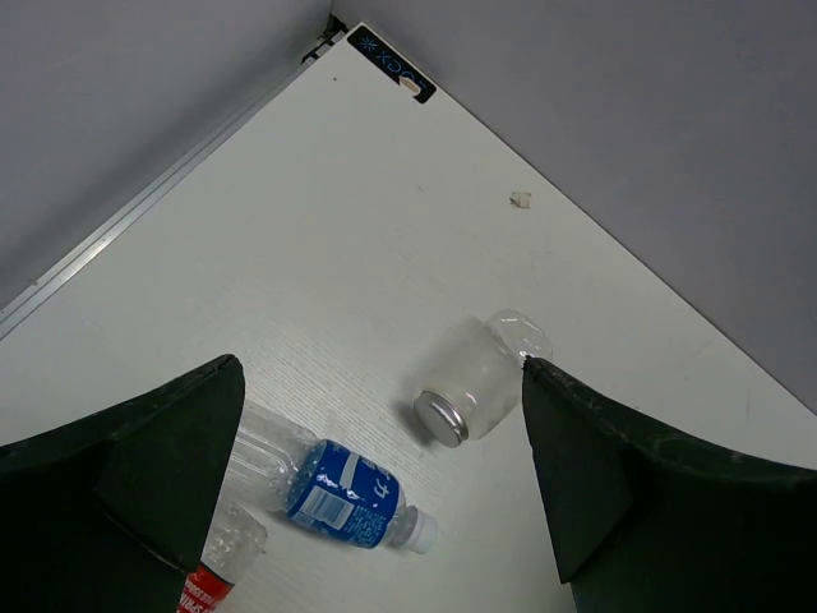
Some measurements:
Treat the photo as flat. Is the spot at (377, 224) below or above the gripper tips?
The spot at (377, 224) appears above the gripper tips in the photo.
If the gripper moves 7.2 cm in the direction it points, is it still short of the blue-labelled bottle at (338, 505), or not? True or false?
false
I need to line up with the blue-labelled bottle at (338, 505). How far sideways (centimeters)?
Looks like 3.7 cm to the left.
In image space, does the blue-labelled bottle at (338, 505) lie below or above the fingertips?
In the camera image, the blue-labelled bottle at (338, 505) is below the fingertips.
